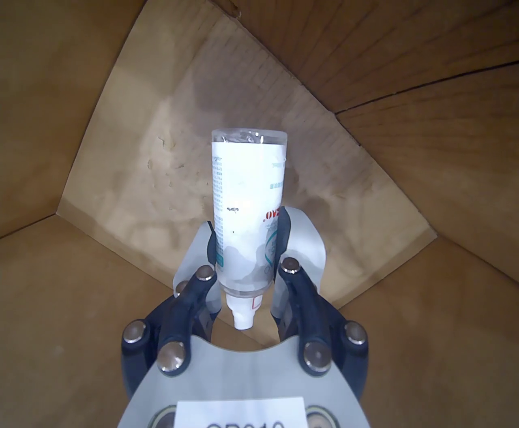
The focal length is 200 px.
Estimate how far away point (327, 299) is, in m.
0.20
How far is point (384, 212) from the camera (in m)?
0.16
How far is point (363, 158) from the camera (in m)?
0.15
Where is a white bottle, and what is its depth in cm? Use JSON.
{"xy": [249, 159], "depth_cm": 8.5}
